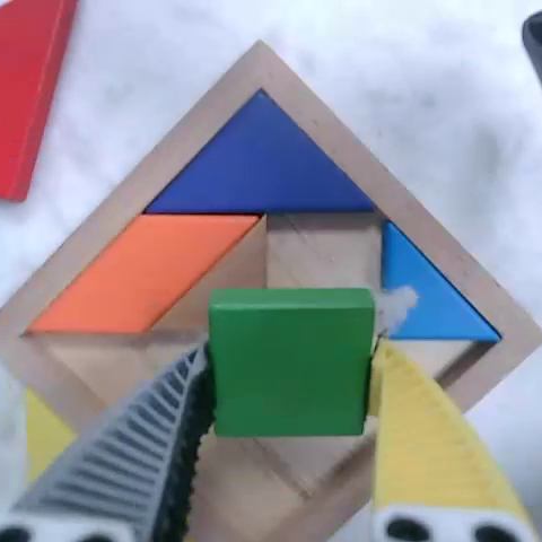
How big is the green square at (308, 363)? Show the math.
Real size ≈ 3.6 cm
Edge pixels: (212, 363), (369, 363)
Size in the image = 369 - 212 = 157 px
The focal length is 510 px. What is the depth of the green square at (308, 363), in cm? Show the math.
Depth = focal length × real size / size in the image = 510 × 3.6 / 157 = 11.7 cm
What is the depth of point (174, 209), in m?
0.153
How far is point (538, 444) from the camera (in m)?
0.165
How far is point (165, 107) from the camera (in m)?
0.159
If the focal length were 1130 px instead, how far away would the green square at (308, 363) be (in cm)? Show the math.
Depth = focal length × real size / size in the image = 1130 × 3.6 / 157 = 25.9 cm
